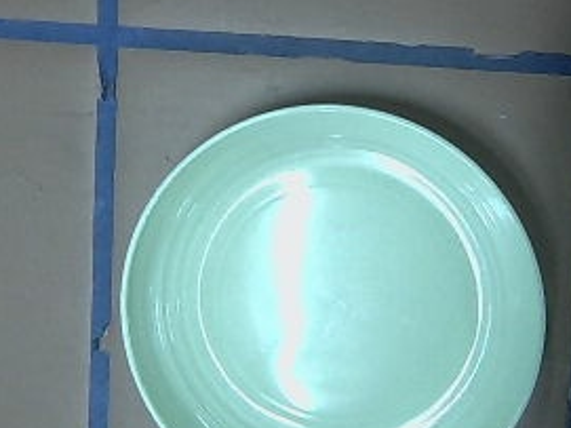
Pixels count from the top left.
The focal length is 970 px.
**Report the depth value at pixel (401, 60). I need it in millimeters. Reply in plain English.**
The camera sees pixel (401, 60) at a depth of 458mm.

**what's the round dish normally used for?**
It's normally used for serving and eating food.

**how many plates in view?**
One

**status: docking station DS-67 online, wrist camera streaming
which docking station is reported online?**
DS-67

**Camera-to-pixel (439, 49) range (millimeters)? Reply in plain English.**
The estimated depth of pixel (439, 49) from the camera is 453mm.

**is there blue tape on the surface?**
Yes, there is

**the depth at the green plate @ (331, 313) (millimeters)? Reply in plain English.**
Relative to the camera, the green plate @ (331, 313) sits at a depth of 486mm.

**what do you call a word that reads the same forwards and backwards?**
It's called a palindrome.

